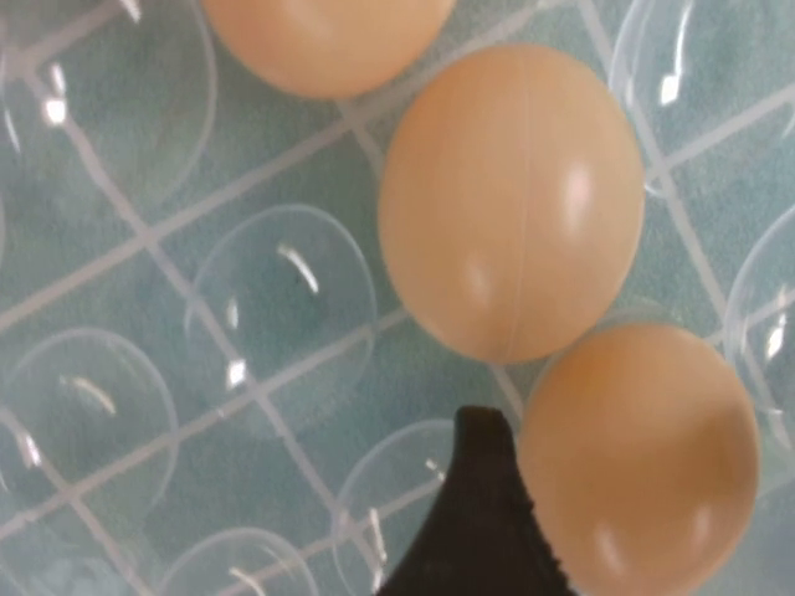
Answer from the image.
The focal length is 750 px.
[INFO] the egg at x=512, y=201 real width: 4.1 cm.
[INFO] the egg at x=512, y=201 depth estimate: 11.1 cm.
